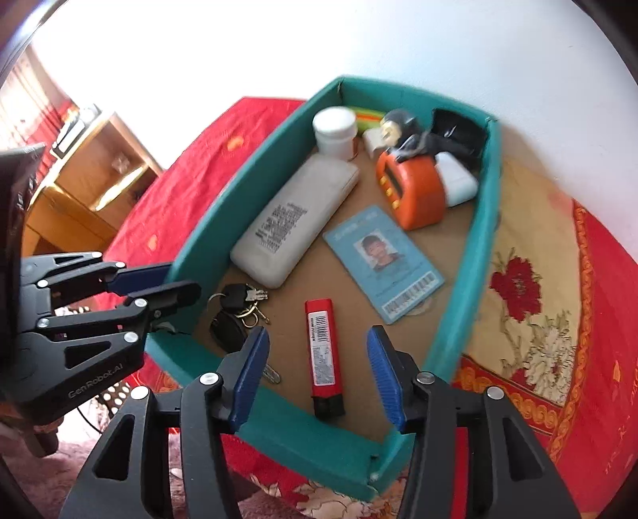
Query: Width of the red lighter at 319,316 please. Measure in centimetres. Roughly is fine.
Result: I'd say 2 cm.
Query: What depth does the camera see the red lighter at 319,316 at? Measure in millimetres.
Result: Roughly 174 mm from the viewpoint.
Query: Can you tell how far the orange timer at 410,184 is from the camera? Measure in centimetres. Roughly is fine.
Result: Somewhere near 17 cm.
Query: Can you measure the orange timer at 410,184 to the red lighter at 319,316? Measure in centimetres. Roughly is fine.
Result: 12 cm
